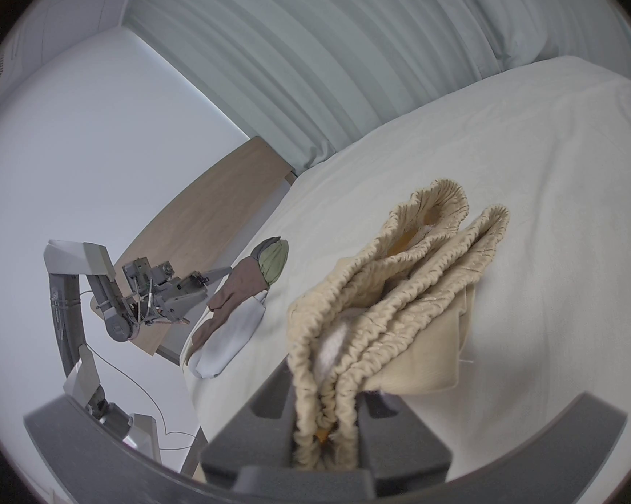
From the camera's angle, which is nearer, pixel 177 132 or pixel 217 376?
pixel 217 376

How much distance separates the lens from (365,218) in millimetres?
407

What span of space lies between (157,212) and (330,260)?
40.21 inches

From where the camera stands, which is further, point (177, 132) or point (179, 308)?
point (177, 132)

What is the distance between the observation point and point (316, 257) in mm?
444

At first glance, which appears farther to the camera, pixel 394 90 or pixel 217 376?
pixel 394 90

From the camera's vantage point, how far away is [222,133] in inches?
45.47

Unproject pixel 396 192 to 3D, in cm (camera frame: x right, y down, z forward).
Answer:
(17.8, -13.1, 38.3)

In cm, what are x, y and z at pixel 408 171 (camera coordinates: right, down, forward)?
(22.4, -19.4, 40.5)

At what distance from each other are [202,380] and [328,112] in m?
1.424

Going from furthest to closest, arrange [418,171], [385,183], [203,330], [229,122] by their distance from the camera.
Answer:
[229,122]
[203,330]
[385,183]
[418,171]

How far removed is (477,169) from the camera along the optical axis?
0.819ft

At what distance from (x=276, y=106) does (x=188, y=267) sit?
1.122m

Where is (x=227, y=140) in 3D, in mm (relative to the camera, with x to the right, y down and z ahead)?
(-645, -802, 1174)

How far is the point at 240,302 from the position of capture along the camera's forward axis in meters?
0.487

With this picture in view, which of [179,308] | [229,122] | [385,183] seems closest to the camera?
[179,308]

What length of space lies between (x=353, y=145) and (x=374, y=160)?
504 mm

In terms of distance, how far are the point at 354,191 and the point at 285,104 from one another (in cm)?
97.9

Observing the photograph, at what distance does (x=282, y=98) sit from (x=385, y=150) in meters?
0.871

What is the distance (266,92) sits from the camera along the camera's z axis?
38.70 inches

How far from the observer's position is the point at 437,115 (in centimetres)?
52.3

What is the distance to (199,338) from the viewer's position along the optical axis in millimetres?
495

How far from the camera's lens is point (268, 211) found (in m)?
1.242
